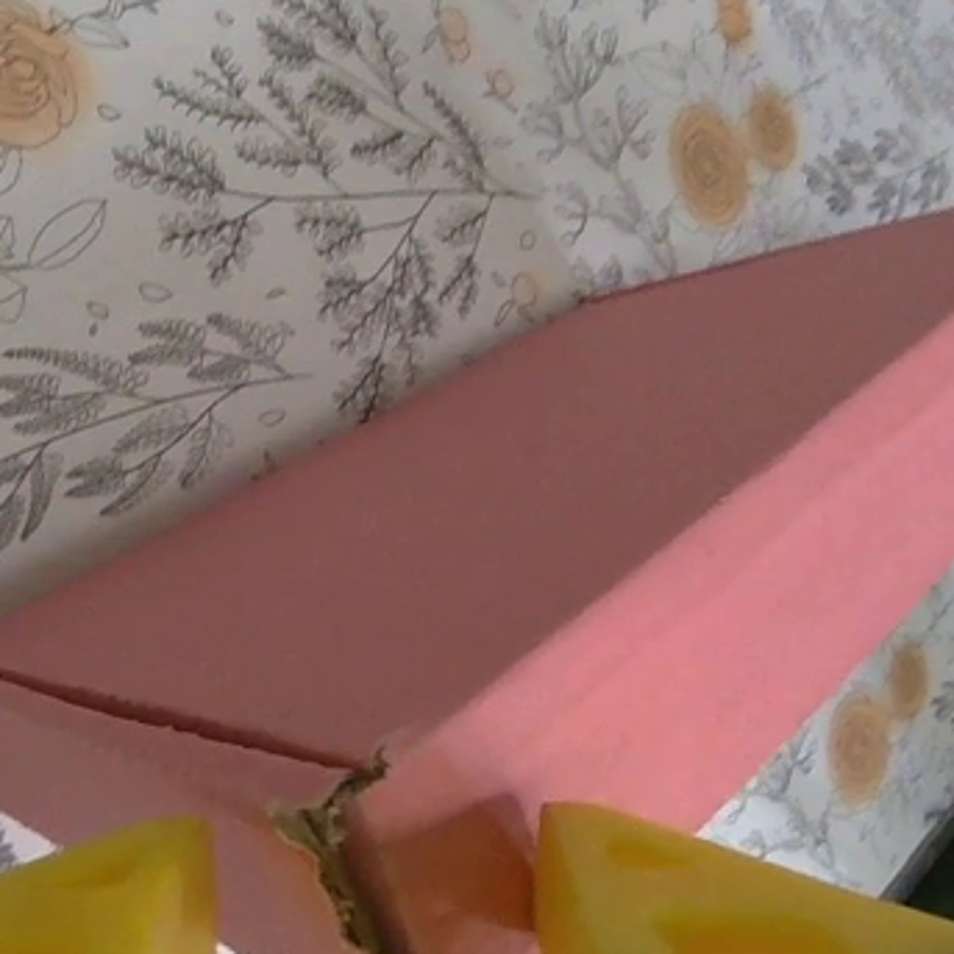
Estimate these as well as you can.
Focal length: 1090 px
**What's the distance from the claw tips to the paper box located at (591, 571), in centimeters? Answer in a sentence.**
The straight-line distance between the gripper tips and the paper box located at (591, 571) is 3.9 centimeters.

